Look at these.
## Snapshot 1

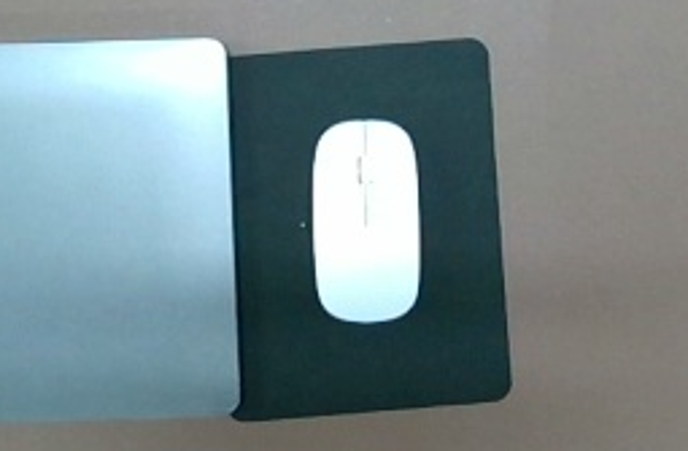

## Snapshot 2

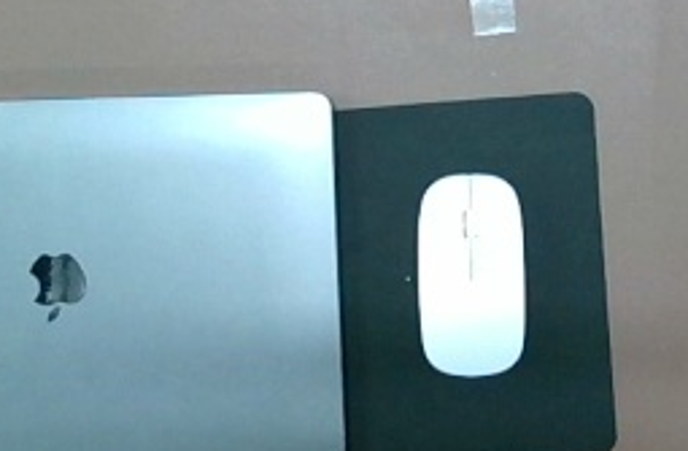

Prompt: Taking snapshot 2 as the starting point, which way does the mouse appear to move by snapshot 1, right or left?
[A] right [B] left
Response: B

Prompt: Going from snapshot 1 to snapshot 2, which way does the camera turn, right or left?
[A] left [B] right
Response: A

